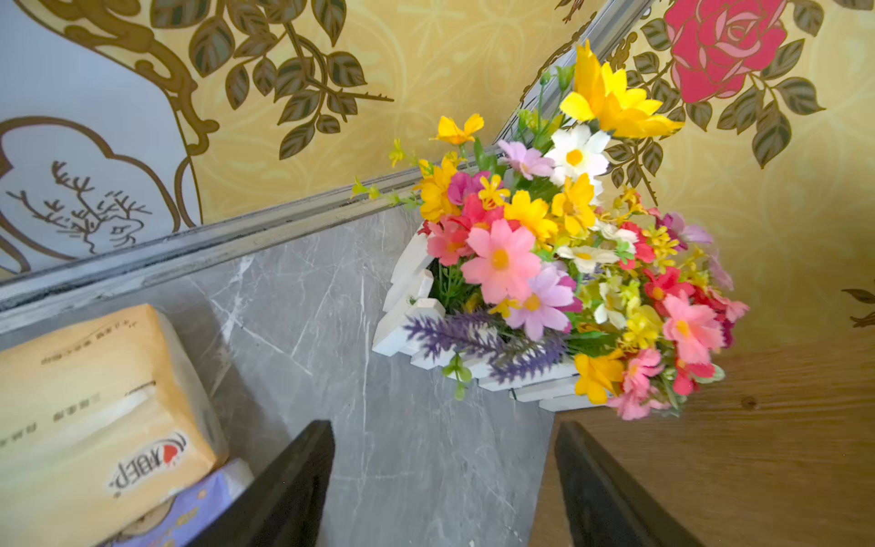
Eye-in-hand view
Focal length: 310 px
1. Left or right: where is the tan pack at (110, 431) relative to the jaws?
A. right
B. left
B
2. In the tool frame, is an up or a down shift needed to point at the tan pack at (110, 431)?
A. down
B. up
A
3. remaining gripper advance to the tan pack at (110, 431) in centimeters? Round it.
3 centimeters.
